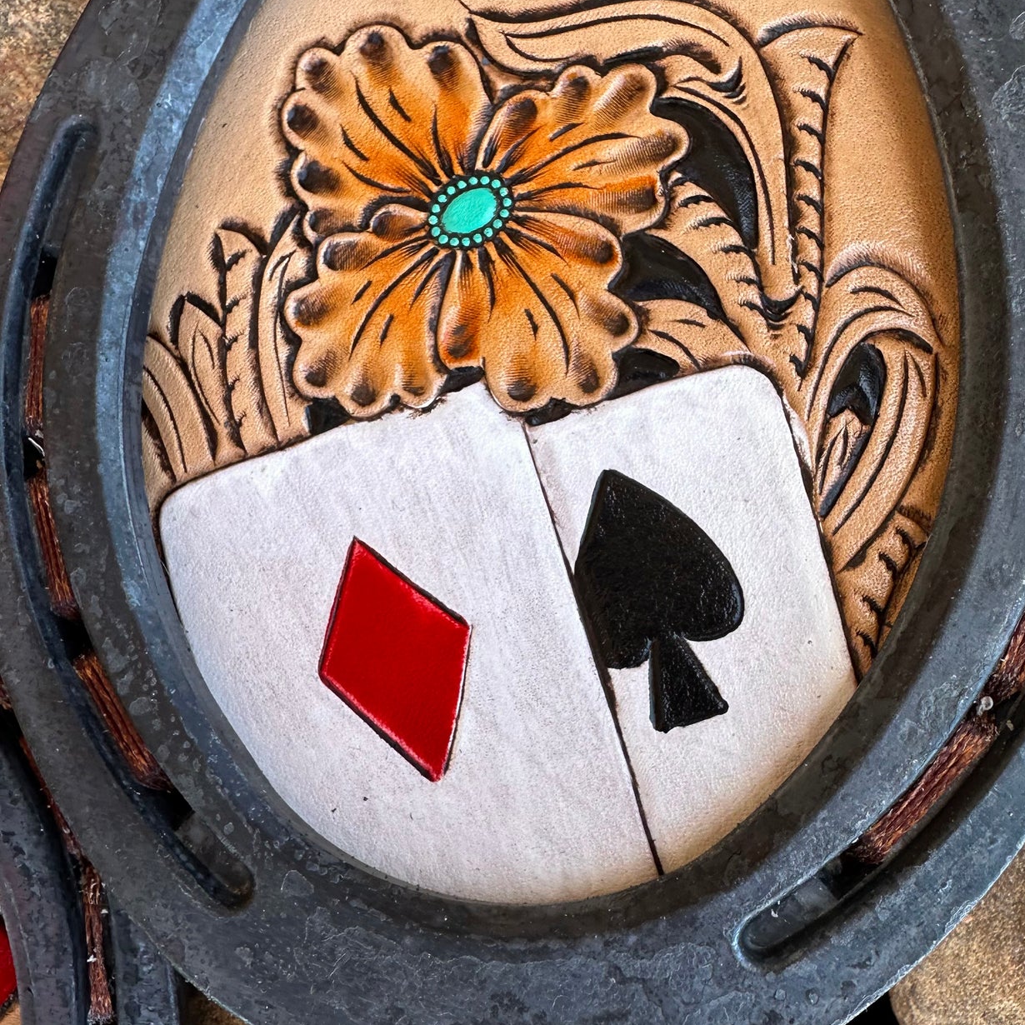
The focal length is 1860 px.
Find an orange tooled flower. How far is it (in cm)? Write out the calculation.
Pixel: (466, 223)
Endpoints: (289, 297), (684, 149)
Apparent size = √((684 - 289)² + (297 - 149)²) = 422 px
Physical size ≈ 4.7 cm
Depth = focal length · physical size / apparent size = 1860 · 4.7 / 422 = 20.7 cm
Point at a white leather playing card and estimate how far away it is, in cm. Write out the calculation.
Pixel: (512, 679)
Endpoints: (277, 453), (585, 892)
Apparent size = √((585 - 277)² + (892 - 453)²) = 536 px
Physical size ≈ 5.9 cm
Depth = focal length · physical size / apparent size = 1860 · 5.9 / 536 = 20.5 cm
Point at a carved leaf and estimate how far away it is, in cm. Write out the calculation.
Pixel: (874, 443)
Endpoints: (864, 668), (877, 254)
Apparent size = √((877 - 864)² + (668 - 254)²) = 414 px
Physical size ≈ 4.4 cm
Depth = focal length · physical size / apparent size = 1860 · 4.4 / 414 = 19.8 cm
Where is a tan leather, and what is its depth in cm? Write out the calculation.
Pixel: (590, 42)
Endpoints: (197, 145), (942, 202)
Apparent size = √((942 - 197)² + (202 - 145)²) = 747 px
Physical size ≈ 8.4 cm
Depth = focal length · physical size / apparent size = 1860 · 8.4 / 747 = 20.9 cm
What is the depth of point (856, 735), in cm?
19.1
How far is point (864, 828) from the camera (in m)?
0.191
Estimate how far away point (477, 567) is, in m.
0.203
